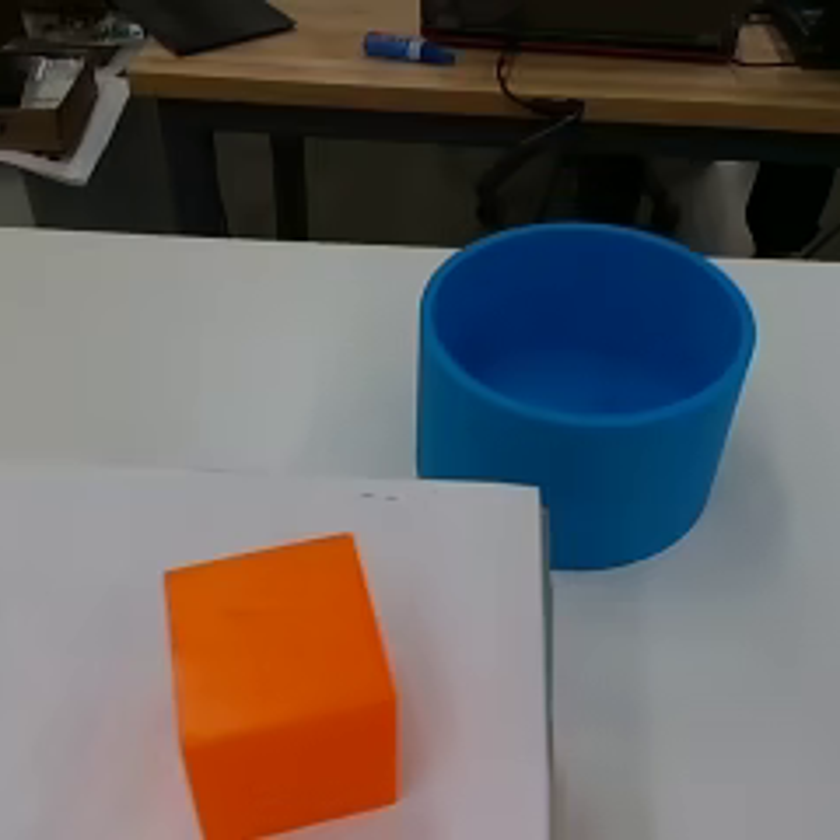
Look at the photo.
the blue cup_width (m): 0.154
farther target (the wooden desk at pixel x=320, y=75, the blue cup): wooden desk
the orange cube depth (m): 0.247
